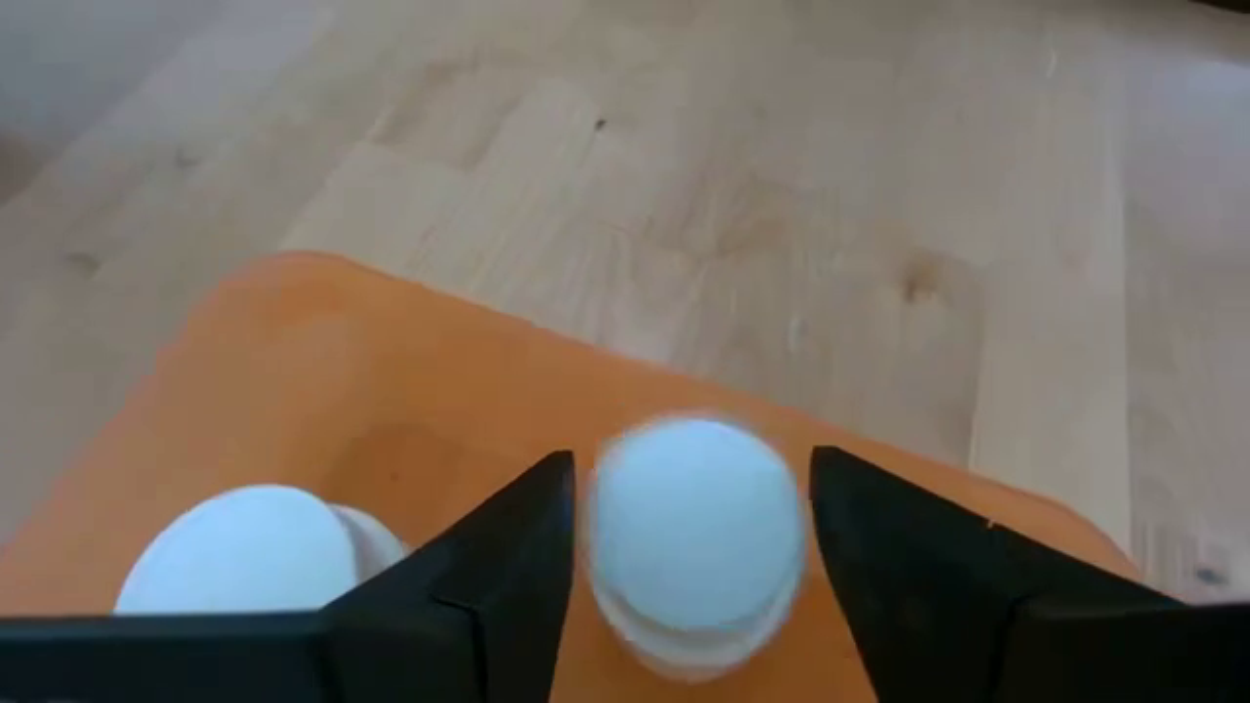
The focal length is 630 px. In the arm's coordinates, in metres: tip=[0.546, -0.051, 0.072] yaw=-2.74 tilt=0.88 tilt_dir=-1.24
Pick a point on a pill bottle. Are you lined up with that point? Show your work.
Pill bottle: pixel (698, 532)
Spot straight below the gripper: (689, 469)
Offset right in the image ≈ -0.002 m
Offset up in the image ≈ -0.015 m
Image right, in the arm's axes = (cos(yaw), sin(yaw)) = (cos(-2.74), sin(-2.74)) = (-0.920, -0.391)
Image up, in the arm's axes = (-sin(yaw), cos(yaw)) = (0.391, -0.920)
Move = offset right · image right + offset up · image up = -0.002 · (-0.920, -0.391) + (-0.015) · (0.391, -0.920) = (-0.004, 0.015) m
Goal = tip + move = (0.546, -0.051) + (-0.004, 0.015) = (0.542, -0.036) m
Distance to move = √((-0.004)² + 0.015²) = 0.016 m
Lined up (within 0.02 m)? 0.016 < 0.02, so yes
